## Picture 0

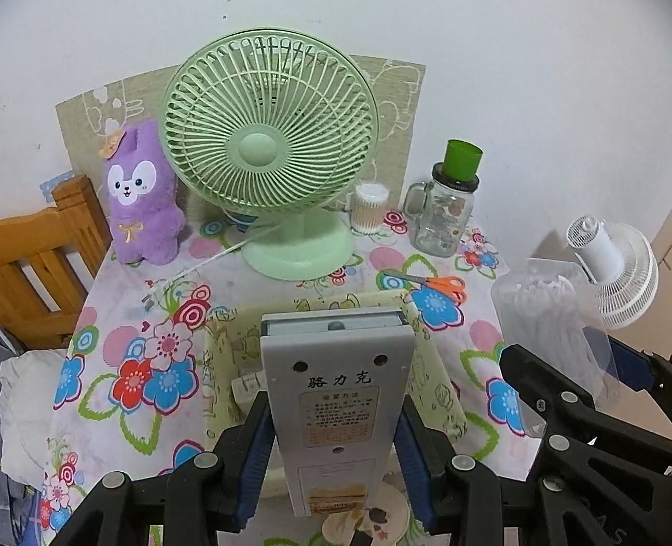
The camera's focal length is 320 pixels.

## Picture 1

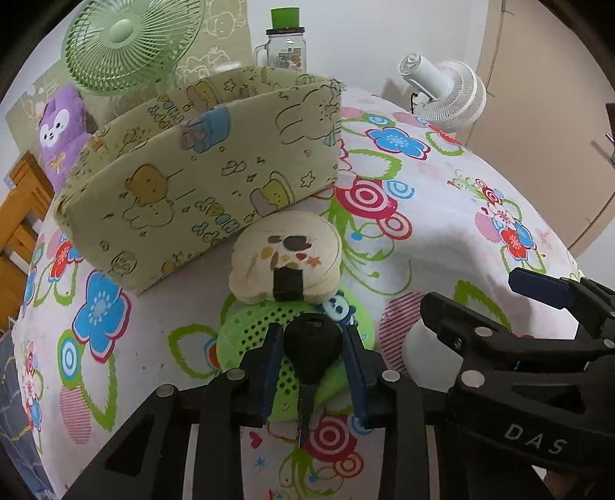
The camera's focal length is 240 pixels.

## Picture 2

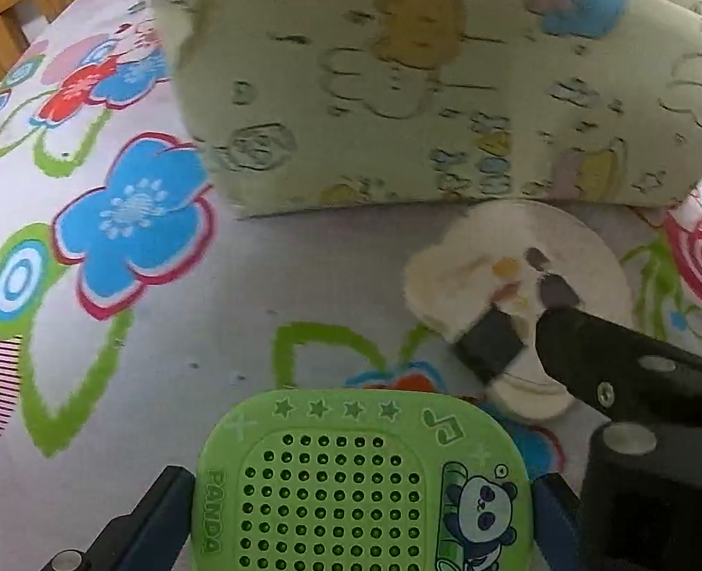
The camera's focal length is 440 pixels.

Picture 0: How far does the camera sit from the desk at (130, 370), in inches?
Around 12.6 in.
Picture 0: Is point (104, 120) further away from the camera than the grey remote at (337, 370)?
yes
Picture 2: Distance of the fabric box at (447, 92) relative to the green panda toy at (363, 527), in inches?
Looks like 4.5 in.
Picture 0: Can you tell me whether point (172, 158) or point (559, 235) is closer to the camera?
Point (172, 158) sits closer.
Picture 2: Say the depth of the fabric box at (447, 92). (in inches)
About 4.3 in from the camera.
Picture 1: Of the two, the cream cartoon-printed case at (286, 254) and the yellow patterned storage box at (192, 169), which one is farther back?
The cream cartoon-printed case is farther.
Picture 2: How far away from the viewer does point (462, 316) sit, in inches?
Approximately 5.2 in.
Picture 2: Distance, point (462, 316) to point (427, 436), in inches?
1.6 in or so.
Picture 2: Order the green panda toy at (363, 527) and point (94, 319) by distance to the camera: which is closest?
The green panda toy at (363, 527), by the look of it.
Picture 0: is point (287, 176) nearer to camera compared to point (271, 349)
no
